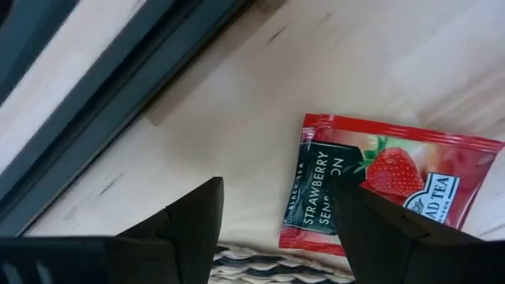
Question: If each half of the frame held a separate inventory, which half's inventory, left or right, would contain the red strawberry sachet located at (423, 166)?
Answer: right

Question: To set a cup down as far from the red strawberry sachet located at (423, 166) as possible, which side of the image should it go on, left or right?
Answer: left

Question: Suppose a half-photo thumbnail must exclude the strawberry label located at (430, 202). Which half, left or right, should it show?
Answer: left

